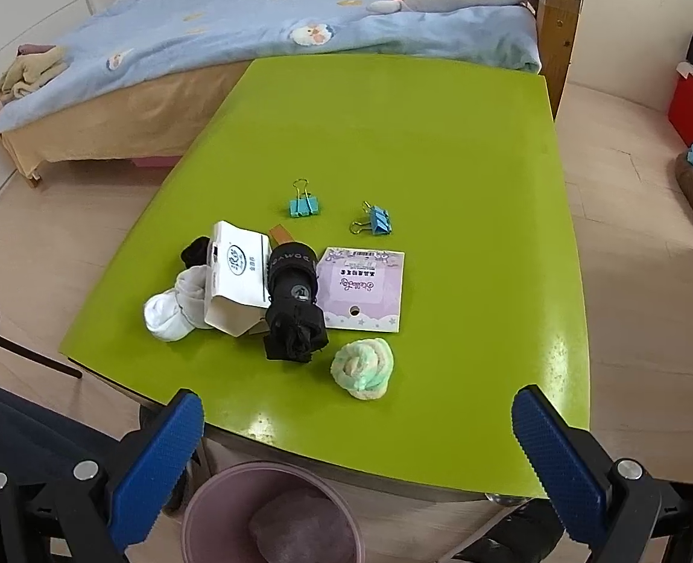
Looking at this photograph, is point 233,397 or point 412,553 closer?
point 233,397

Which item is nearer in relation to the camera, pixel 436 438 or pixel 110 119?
pixel 436 438

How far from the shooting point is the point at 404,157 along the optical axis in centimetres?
36.9

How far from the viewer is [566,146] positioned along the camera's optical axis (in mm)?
956

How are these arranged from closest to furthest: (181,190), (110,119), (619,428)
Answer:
(181,190) < (619,428) < (110,119)

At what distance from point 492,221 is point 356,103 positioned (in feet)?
0.813

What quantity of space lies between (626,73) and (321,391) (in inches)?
69.62

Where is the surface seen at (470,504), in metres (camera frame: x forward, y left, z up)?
(0.490, -0.195, -0.354)

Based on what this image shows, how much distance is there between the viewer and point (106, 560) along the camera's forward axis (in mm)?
39

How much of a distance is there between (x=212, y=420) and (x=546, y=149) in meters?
0.436

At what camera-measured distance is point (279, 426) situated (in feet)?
0.748

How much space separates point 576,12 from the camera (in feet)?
1.214

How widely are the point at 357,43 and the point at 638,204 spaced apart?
2.885ft

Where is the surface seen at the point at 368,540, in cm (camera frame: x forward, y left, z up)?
(47.6, -3.3, -40.3)

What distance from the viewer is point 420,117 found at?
16.18 inches

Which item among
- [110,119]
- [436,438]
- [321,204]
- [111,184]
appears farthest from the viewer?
[111,184]

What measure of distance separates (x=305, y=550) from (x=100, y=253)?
3.064 feet

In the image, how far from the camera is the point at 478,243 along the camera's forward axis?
29.9 centimetres

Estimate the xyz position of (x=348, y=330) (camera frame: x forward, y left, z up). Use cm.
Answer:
(26.3, -0.2, -3.5)

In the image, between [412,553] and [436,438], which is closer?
[436,438]

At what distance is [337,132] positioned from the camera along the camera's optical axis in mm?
405

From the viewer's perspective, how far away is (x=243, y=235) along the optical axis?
262 mm

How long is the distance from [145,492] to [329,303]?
20.2 centimetres
